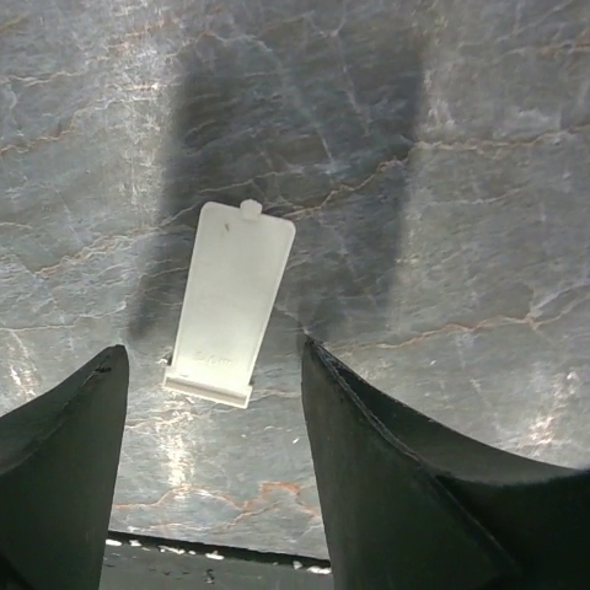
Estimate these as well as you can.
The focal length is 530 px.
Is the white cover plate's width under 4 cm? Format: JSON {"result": true}
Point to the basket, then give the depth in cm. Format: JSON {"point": null, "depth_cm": null}
